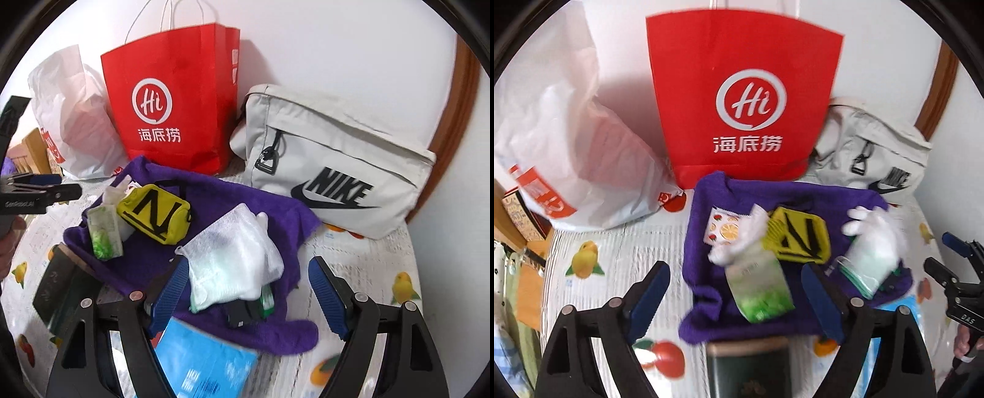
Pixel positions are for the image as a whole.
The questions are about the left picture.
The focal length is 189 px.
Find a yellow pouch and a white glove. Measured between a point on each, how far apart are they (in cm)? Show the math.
Yellow pouch: pixel (155, 213), depth ≈ 25.0 cm
White glove: pixel (236, 260), depth ≈ 18.1 cm
Offset in the image plane ≈ 13.1 cm
Depth offset = 25.0 − 18.1 = 6.9 cm
Distance = √(offset in the image plane² + depth offset²) = √(13.1² + 6.9²) = 14.8 cm
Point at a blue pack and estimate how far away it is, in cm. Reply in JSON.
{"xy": [202, 364], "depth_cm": 11.5}
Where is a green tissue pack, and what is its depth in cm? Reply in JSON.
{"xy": [104, 229], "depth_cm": 20.2}
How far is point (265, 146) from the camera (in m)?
0.26
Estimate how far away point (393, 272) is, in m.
0.24
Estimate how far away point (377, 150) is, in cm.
21.4
